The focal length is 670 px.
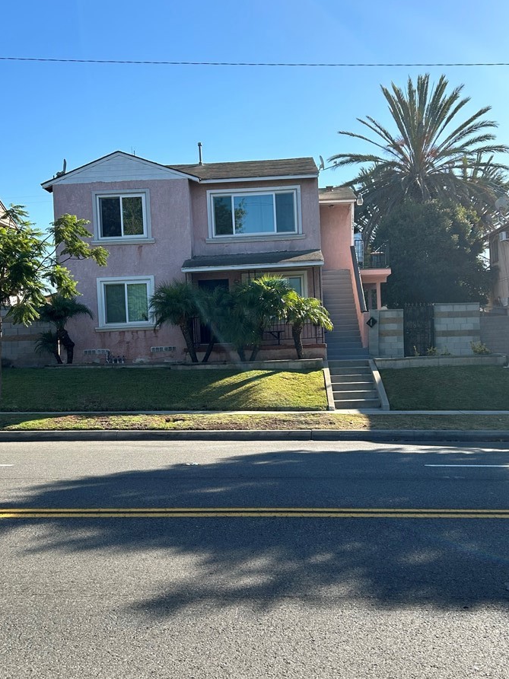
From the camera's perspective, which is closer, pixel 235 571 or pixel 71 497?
pixel 235 571

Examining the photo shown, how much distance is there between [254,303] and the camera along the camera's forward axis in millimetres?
19390

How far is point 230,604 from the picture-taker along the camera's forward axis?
4.51 m

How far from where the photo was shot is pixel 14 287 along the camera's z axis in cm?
1464

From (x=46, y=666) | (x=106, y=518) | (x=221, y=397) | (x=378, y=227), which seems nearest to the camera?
(x=46, y=666)

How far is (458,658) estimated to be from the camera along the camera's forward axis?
12.3 feet

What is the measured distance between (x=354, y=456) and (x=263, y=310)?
9.24m

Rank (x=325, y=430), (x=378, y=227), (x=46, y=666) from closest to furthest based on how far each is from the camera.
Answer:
(x=46, y=666)
(x=325, y=430)
(x=378, y=227)

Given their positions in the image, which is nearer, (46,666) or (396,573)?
(46,666)

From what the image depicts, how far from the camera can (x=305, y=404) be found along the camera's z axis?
16.5m

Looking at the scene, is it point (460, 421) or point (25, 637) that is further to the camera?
point (460, 421)

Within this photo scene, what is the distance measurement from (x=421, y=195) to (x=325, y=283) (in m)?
11.0

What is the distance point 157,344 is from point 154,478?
1437 centimetres

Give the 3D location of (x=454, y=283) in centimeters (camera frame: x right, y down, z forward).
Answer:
(974, -272, 3251)

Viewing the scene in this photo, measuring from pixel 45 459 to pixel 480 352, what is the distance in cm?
1452

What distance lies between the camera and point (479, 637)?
4.01 m

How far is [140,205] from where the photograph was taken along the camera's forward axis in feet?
75.8

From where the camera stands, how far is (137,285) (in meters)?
23.1

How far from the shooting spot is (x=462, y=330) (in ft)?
69.6

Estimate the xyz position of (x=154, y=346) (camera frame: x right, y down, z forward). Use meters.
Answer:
(-3.39, 0.25, 22.74)

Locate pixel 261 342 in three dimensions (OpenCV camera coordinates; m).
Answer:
(0.21, 0.11, 20.84)

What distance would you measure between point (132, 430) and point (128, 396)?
11.8ft

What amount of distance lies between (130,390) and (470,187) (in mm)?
23109
